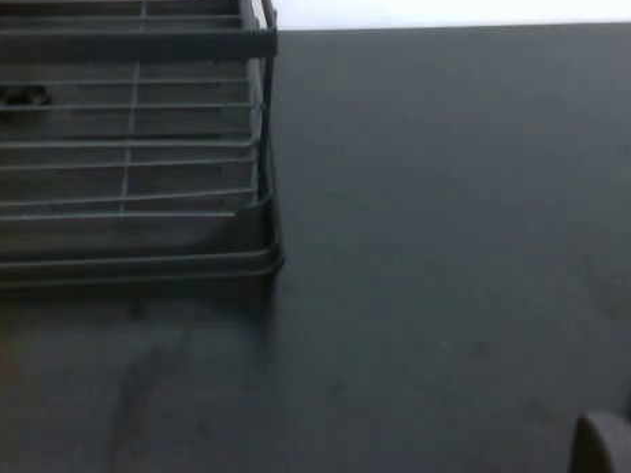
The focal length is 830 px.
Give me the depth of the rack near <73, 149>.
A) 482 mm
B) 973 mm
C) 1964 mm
A) 482 mm
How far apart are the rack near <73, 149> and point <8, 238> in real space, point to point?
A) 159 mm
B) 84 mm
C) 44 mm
B) 84 mm
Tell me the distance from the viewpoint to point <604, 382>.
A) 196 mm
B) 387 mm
B) 387 mm
